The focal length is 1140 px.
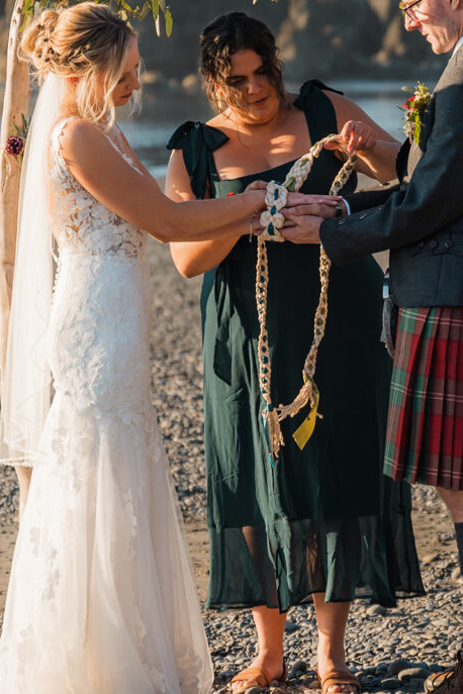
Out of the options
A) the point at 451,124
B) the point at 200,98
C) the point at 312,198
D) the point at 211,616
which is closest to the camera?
the point at 451,124

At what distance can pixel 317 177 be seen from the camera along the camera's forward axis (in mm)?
4153

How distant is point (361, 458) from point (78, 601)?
1118 mm

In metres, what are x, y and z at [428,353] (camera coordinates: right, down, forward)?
(0.61, 0.02, 3.54)

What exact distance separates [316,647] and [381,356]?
1274mm

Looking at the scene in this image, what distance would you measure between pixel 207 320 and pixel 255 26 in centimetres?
110

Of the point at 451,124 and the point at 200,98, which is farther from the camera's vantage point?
the point at 200,98

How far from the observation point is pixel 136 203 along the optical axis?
12.6ft

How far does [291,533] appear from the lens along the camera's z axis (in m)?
4.17

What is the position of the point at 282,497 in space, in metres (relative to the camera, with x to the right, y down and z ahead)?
(0.18, 0.54, 4.15)

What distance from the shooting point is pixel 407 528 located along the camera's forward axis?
4.34 m

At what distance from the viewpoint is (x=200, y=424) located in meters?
8.36

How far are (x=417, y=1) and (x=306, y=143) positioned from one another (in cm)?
85

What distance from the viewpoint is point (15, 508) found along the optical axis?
695 cm

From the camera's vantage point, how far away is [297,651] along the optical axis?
4666 millimetres

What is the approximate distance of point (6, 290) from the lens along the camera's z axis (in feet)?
16.0

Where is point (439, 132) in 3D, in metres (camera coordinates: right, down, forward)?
(0.62, -0.64, 3.38)

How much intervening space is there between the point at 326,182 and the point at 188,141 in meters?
0.55

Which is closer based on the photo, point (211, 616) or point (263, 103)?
point (263, 103)

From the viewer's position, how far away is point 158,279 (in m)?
14.1

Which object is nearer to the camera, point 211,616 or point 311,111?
point 311,111

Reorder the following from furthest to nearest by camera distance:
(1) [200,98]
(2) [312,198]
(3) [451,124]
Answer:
(1) [200,98]
(2) [312,198]
(3) [451,124]

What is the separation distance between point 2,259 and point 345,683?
224cm
